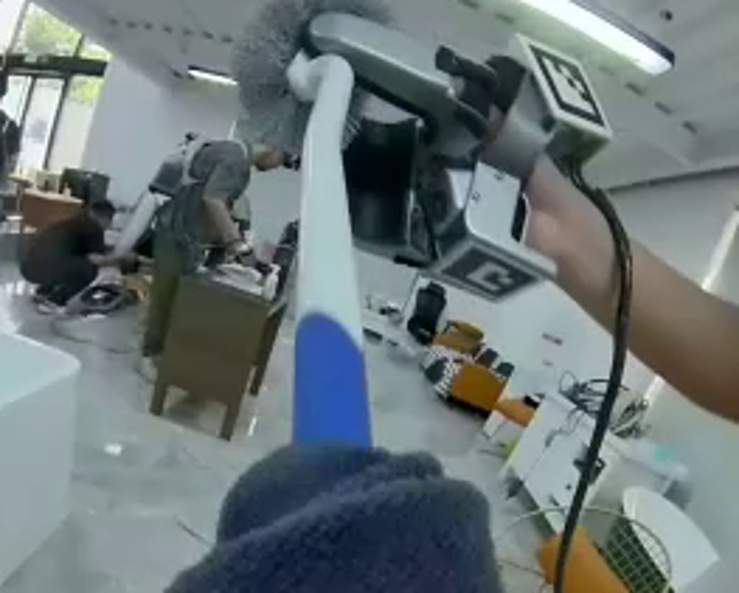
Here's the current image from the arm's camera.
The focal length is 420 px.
Q1. How far is the surface at [175, 310] from me, looking through this camera?
A) 1892 millimeters
B) 1317 millimeters
A1. A) 1892 millimeters

Q2. So how far is the surface at [400, 203] from the surface at [175, 310]?
A) 1866 millimeters
B) 3245 millimeters
A2. A) 1866 millimeters

Q3. Need to know the nearer one: the surface at [391, 66] or the surface at [164, 302].
A) the surface at [164, 302]
B) the surface at [391, 66]
A3. B) the surface at [391, 66]

